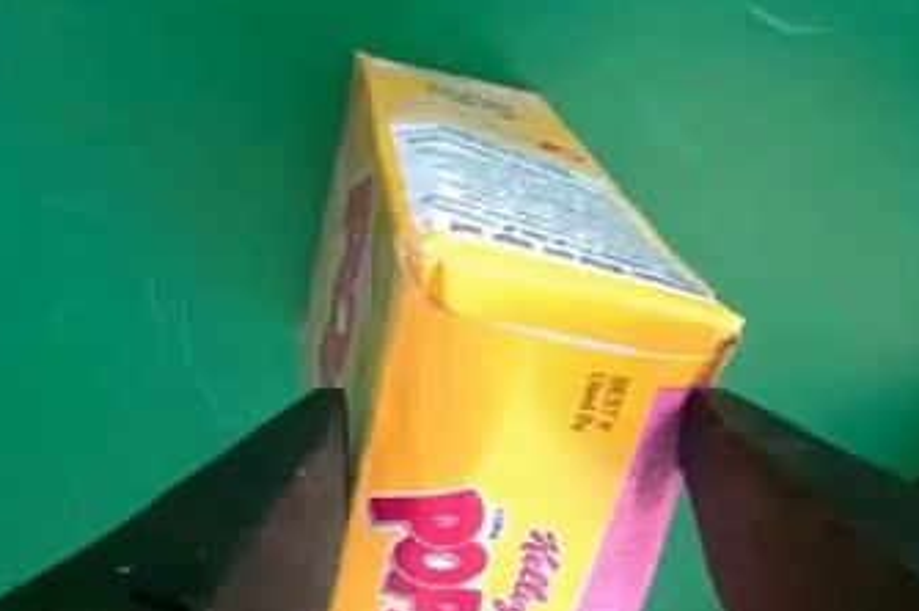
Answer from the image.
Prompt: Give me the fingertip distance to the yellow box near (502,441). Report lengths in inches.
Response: About 0.6 in.

